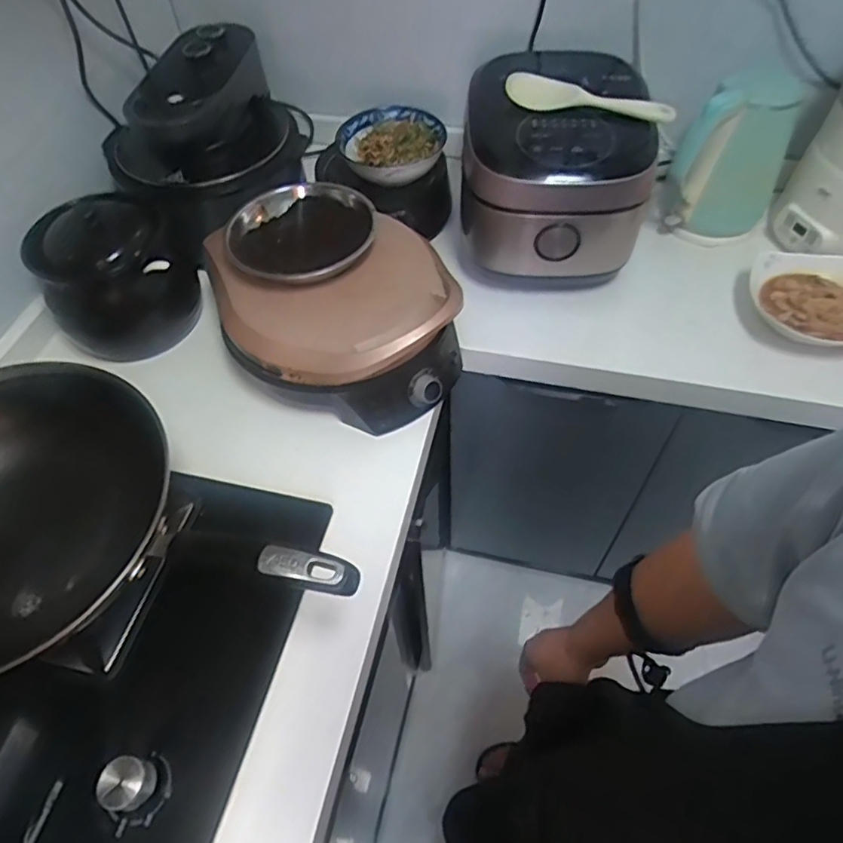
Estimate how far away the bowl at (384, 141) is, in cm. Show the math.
Edge pixels: (334, 143), (445, 143)
Real span ≈ 17.6 cm
Span in the image = 445 − 334 = 111 px
Focal length ≈ 600 px
Distance from the camera = focal length × real span / span in the image = 600 × 17.6 / 111 = 95.1 cm
